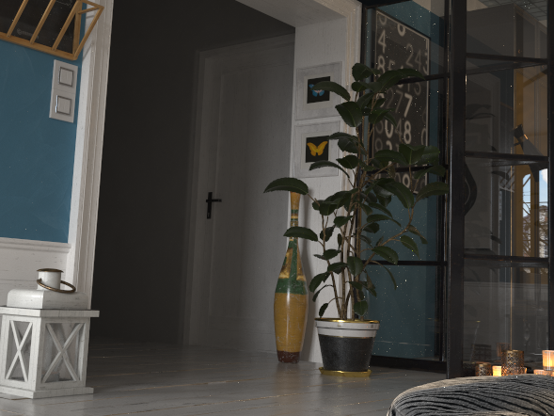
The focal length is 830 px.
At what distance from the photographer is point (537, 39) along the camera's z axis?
4.64 meters

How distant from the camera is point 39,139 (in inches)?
139

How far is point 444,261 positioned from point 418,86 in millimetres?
1109

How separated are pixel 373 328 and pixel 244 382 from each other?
87 centimetres

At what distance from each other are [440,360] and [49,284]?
2.54m

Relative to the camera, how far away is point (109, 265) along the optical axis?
6.95 metres

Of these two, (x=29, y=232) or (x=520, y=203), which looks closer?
(x=29, y=232)

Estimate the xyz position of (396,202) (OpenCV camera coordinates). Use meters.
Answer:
(0.75, -0.03, 5.21)

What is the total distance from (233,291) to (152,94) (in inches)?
71.5

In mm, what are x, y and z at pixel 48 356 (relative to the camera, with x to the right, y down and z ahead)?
(-868, 561, 3184)

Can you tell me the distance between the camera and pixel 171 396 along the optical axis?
3315 mm

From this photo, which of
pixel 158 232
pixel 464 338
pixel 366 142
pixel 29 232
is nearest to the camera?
pixel 29 232

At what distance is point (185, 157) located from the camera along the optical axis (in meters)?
6.54

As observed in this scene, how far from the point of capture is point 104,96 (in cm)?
379

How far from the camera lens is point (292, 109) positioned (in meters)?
5.60

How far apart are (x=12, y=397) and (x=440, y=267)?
8.98 feet

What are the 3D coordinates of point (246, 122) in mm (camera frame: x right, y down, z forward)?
(-231, -653, 6349)

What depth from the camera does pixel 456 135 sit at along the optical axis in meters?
4.51

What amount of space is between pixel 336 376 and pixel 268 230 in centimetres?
189

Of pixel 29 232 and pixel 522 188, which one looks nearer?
pixel 29 232

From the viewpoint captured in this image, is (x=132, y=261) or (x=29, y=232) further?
(x=132, y=261)

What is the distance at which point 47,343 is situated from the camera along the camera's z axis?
3.18 meters

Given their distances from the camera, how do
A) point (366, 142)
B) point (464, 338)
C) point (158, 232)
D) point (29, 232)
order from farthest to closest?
point (158, 232) → point (366, 142) → point (464, 338) → point (29, 232)
